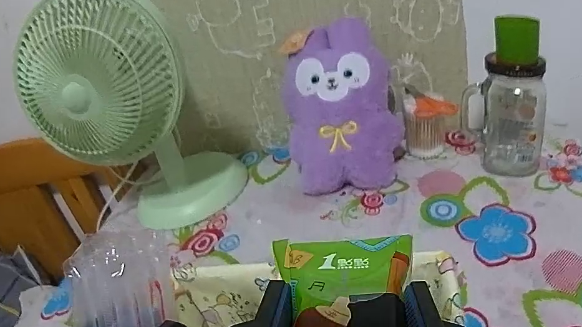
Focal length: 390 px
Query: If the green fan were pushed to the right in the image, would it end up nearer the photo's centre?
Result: yes
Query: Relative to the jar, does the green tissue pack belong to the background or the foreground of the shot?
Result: the foreground
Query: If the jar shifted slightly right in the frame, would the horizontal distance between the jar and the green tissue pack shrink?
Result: no
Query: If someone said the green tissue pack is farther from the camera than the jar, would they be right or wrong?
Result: wrong
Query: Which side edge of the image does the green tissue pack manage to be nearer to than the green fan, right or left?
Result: right
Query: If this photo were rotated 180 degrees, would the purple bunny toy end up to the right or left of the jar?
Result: right
